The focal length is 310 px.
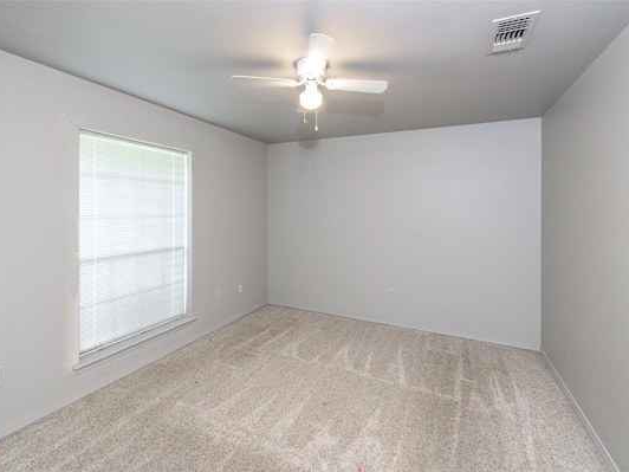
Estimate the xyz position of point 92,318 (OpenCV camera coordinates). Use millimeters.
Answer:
(-1826, 681, 2549)

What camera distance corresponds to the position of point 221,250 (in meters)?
3.90

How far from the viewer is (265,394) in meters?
2.52

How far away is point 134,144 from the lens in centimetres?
284

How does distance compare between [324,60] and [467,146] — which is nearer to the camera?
[324,60]

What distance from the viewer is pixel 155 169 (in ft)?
10.1

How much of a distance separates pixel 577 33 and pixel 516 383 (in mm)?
2569

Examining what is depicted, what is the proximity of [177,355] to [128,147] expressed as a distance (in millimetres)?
2058

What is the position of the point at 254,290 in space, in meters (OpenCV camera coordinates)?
(-0.88, 0.80, 4.59)

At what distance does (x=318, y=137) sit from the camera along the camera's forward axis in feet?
14.2

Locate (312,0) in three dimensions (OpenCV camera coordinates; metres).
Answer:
(-0.01, -1.09, 1.46)

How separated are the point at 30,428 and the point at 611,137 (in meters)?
4.07

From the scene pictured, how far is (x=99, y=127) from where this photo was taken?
8.22 ft

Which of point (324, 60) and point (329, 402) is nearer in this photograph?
point (324, 60)

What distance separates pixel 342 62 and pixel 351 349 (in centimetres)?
269

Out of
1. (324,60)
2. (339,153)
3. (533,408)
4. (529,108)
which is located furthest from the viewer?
(339,153)

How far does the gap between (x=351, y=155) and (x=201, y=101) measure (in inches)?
81.2

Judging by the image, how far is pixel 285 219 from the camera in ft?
15.5

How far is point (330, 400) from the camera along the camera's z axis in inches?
96.5

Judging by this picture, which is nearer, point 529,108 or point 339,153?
point 529,108

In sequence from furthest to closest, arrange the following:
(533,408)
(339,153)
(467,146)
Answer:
(339,153) → (467,146) → (533,408)

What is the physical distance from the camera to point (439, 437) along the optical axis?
6.76 ft

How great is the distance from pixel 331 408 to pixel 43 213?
8.19 feet
